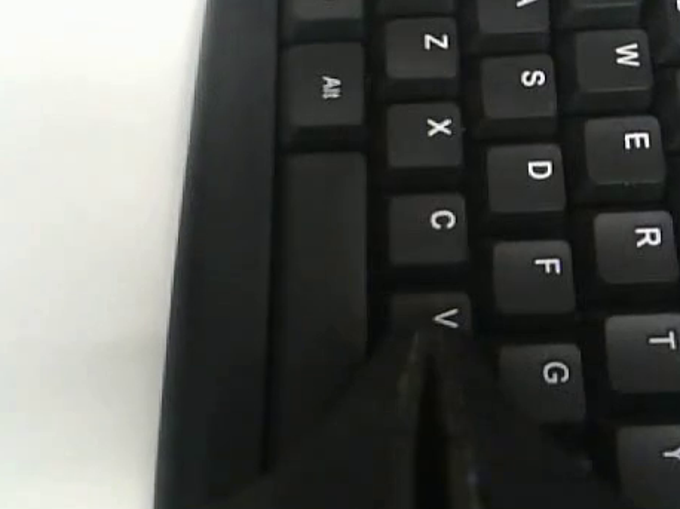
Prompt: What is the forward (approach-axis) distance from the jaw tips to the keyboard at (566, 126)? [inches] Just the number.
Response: 1.6

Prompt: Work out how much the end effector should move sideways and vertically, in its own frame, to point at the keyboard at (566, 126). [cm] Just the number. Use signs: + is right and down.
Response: (2.8, -4.0)

